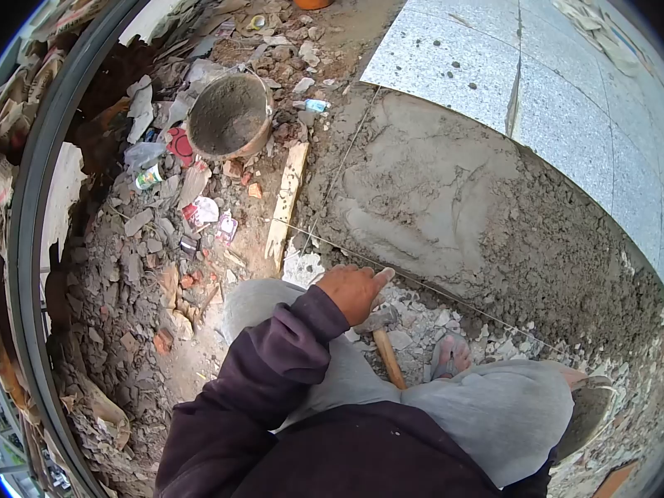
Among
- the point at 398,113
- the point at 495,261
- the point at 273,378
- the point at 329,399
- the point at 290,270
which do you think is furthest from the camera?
the point at 290,270

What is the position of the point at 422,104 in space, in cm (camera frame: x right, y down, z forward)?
(21.8, -35.6, 52.4)

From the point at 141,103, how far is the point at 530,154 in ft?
4.016

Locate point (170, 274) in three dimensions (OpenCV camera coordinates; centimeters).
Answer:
(-56.7, 7.9, 76.4)

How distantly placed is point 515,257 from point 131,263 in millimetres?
1146

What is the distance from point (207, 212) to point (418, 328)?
2.246 feet

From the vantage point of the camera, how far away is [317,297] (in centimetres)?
27.5

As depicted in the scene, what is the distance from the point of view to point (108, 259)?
652mm

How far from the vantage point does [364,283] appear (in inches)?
11.99

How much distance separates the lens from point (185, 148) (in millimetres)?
676

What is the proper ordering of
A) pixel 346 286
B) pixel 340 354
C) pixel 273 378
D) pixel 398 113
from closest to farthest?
1. pixel 273 378
2. pixel 346 286
3. pixel 340 354
4. pixel 398 113

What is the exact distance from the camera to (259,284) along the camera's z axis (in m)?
0.327

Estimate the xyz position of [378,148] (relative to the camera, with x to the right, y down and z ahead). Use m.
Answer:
(0.104, -0.227, 0.539)

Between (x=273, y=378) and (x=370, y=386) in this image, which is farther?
(x=370, y=386)

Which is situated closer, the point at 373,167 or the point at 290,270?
the point at 373,167

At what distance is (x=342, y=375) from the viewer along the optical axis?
35.0cm

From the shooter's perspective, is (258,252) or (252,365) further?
(258,252)

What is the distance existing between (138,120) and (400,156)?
2.865 ft

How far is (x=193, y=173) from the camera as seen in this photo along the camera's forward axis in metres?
0.705

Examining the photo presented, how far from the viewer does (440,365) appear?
0.500 m

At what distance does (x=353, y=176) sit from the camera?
1.790 ft

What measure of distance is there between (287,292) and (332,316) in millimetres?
87

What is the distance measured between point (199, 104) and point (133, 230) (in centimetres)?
46.6
